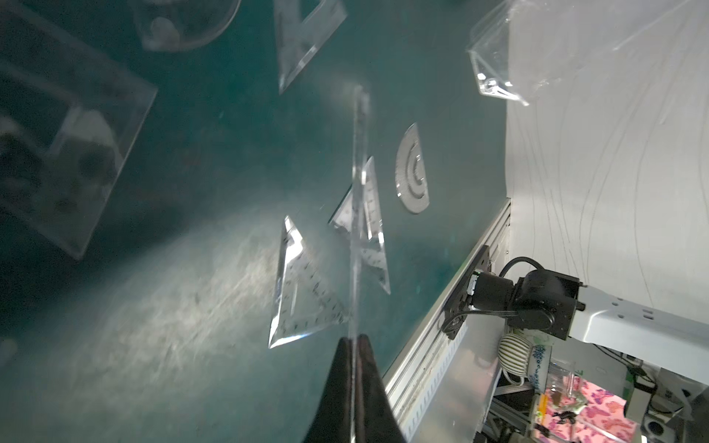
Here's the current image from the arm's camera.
<question>Would you say the ruler seen at (356,215) sits under 100 millimeters away from the camera? Write 1 for yes and 0 for no.</question>
<answer>0</answer>
<question>Would you say pixel (295,267) sits under 400 millimeters away from the camera? Write 1 for yes and 0 for no.</question>
<answer>1</answer>
<question>Would you say pixel (188,68) sits under 200 millimeters away from the camera? Write 1 for yes and 0 for no.</question>
<answer>1</answer>
<question>Would you say pixel (554,126) sits under 200 millimeters away from the camera? Write 1 for yes and 0 for no.</question>
<answer>0</answer>
<question>Would you say pixel (459,293) sits under 200 millimeters away from the camera? Write 1 for yes and 0 for no.</question>
<answer>0</answer>
<question>Would you say pixel (442,157) sits under 700 millimeters away from the camera? Write 1 for yes and 0 for no.</question>
<answer>1</answer>
<question>How far back from the lens is pixel (274,47)? Reply in plain English.</question>
<answer>The distance from the camera to pixel (274,47) is 147 millimeters.</answer>
<question>Estimate, in the real 3D scene, the distance from the ruler seen at (356,215) to pixel (295,267). Reply in plain English.</question>
<answer>In the real scene, the ruler seen at (356,215) and pixel (295,267) are separated by 69 millimeters, point to point.</answer>
